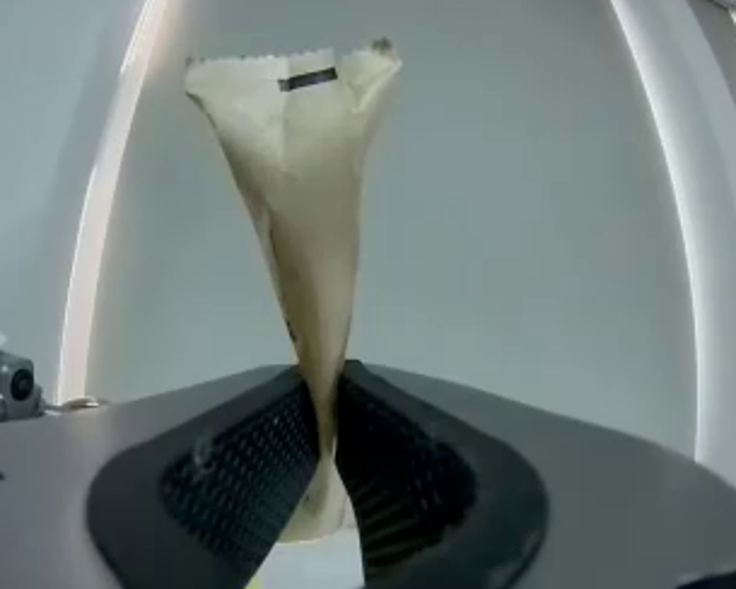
Operator: Roughly how much farther back than the tan tube near (305,203) is the spot at (416,247)? No need to be exact.
Robot: ~27 inches
Operator: Roughly how much farther back than the spot at (203,189) is the spot at (527,286)? No need to be exact.
Robot: ~4 inches
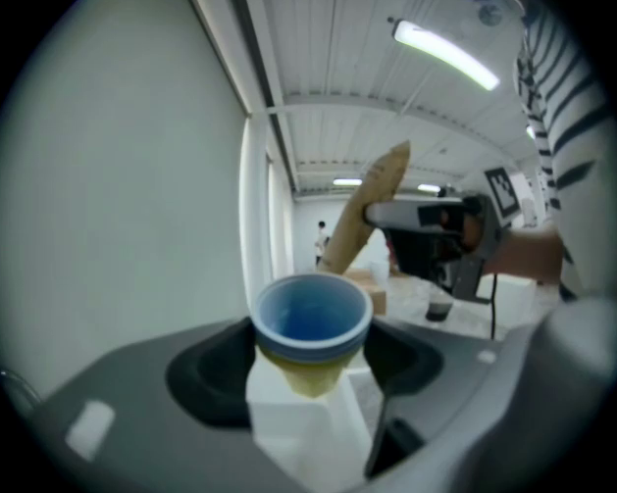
Operator: Roughly how much farther back than the spot at (266,229) is the spot at (330,193)? No need to be exact.
Robot: ~108 inches
Operator: Roughly how much farther back than the spot at (213,188) is the spot at (272,170)? No need to be exact.
Robot: ~52 inches
